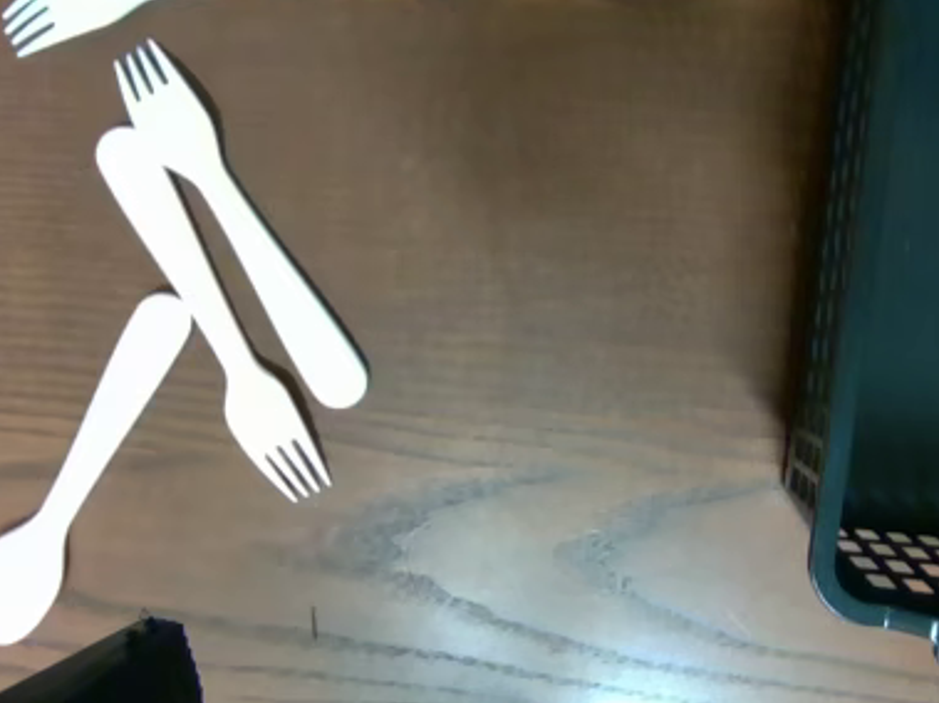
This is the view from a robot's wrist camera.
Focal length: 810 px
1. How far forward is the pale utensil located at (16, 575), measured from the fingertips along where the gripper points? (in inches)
Approx. 7.2 in.
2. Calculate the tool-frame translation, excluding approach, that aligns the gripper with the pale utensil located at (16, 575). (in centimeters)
It's 22.0 cm left and 14.2 cm down.
